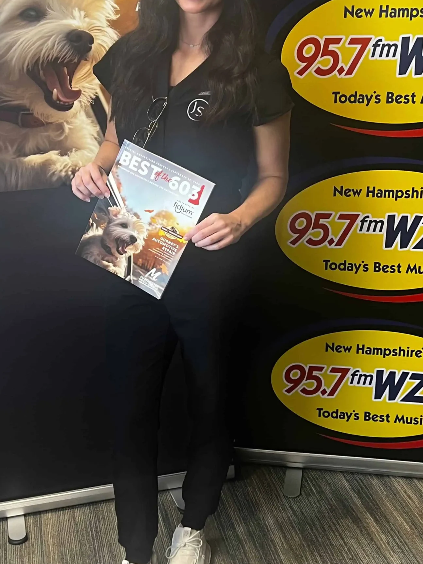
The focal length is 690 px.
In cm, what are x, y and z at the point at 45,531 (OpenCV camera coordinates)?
(-47, 70, 196)

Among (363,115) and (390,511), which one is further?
(390,511)

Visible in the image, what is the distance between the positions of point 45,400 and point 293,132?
962 millimetres

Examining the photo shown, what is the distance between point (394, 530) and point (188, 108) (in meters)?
1.33

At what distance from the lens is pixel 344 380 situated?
80.9 inches

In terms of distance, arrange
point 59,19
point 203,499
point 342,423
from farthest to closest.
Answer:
1. point 342,423
2. point 203,499
3. point 59,19

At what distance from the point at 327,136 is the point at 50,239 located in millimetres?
729

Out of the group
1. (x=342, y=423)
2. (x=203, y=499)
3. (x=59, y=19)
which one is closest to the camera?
(x=59, y=19)

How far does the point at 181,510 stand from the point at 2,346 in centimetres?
73

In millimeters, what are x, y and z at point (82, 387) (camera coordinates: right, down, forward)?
(-351, 287, 1885)

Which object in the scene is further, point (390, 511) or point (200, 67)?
point (390, 511)

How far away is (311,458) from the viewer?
7.17ft

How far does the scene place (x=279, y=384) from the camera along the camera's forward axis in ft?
6.75

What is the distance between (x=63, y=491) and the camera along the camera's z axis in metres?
2.02

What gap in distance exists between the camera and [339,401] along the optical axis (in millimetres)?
2083

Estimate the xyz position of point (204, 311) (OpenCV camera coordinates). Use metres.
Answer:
(-0.02, 0.07, 1.59)

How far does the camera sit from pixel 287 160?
5.52ft

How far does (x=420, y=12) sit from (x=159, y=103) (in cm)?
65

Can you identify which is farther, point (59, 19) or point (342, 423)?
point (342, 423)

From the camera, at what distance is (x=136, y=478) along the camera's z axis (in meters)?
1.68

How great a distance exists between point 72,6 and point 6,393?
3.27 ft

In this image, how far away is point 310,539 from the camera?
1.98 meters

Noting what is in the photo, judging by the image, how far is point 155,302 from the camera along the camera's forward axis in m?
1.60
